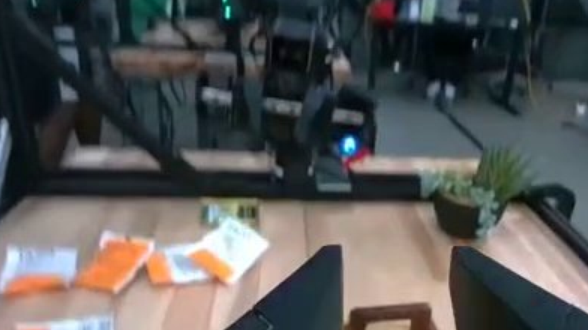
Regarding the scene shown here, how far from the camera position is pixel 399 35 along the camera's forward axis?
4323 millimetres

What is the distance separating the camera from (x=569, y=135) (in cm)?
379.4

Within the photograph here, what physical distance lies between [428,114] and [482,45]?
2.745 ft

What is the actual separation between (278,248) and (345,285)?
106 mm

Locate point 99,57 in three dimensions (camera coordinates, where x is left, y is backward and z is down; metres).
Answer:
(0.646, -1.765, -0.360)

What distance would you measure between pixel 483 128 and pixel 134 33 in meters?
2.859

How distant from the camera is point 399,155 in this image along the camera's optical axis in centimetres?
322.2

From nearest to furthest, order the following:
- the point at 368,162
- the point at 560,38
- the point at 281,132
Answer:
the point at 281,132, the point at 368,162, the point at 560,38

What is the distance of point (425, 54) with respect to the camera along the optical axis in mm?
4340

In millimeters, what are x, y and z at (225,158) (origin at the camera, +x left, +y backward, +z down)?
(109, -830, -10)

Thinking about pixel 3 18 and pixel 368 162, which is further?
pixel 368 162

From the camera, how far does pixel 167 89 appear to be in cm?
182.6

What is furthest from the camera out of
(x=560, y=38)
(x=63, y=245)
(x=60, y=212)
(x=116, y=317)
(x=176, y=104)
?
(x=560, y=38)

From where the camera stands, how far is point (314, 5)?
1.755 feet

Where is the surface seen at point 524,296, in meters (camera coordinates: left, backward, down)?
(-0.037, -0.074, 0.021)

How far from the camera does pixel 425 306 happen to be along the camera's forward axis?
0.392 metres

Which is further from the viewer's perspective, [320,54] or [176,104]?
[176,104]

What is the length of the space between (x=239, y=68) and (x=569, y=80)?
13.425ft

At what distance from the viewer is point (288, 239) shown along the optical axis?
62.0 centimetres

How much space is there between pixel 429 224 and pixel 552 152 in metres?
3.258

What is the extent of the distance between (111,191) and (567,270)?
0.612 metres

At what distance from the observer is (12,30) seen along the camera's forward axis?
2.085 feet

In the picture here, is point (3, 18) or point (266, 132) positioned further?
point (3, 18)
